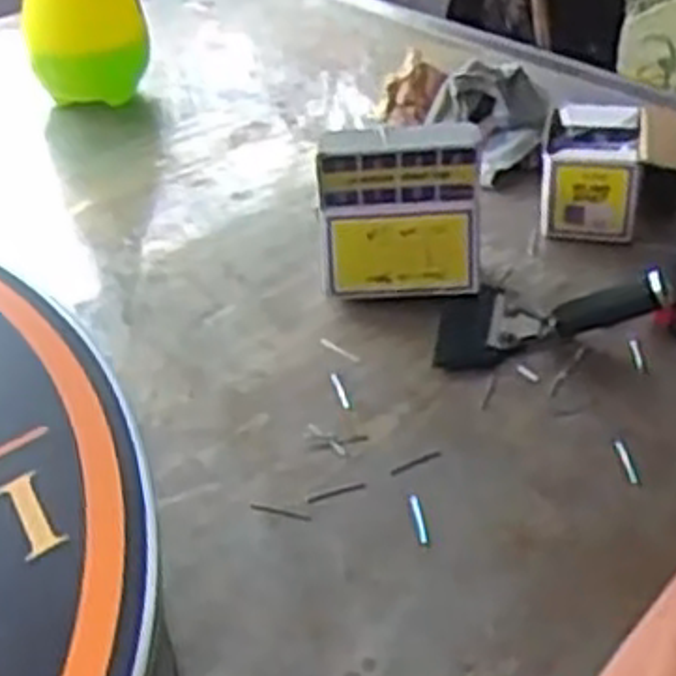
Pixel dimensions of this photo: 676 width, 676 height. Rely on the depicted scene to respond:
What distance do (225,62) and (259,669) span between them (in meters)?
0.928

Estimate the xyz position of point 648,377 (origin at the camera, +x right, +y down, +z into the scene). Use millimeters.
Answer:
(237, 30, 950)

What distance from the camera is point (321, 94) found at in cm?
141.3

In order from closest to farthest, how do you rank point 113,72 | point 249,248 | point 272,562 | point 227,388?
point 272,562 < point 227,388 < point 249,248 < point 113,72

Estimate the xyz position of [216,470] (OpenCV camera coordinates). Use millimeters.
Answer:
(-86, 94, 867)

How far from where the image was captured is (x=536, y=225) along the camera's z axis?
111.6cm

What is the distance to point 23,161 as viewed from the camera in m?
1.487

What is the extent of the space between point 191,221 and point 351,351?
26.5 centimetres

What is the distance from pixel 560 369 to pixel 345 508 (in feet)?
0.731

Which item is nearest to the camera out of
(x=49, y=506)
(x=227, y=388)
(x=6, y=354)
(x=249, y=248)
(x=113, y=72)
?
(x=49, y=506)

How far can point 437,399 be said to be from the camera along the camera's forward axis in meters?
0.922

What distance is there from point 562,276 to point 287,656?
0.495 metres

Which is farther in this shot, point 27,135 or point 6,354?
point 27,135

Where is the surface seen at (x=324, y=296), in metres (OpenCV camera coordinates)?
(-0.011, -0.035, 1.033)

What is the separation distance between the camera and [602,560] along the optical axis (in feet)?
2.607

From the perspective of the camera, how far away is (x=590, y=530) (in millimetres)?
811

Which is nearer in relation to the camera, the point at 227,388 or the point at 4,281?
the point at 4,281

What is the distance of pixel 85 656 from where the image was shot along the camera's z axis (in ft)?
1.673

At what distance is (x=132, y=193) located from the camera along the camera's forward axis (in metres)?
1.199

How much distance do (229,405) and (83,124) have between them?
0.536 m

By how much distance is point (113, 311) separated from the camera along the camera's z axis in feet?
3.375

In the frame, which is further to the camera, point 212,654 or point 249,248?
point 249,248

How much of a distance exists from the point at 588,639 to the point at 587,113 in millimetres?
575
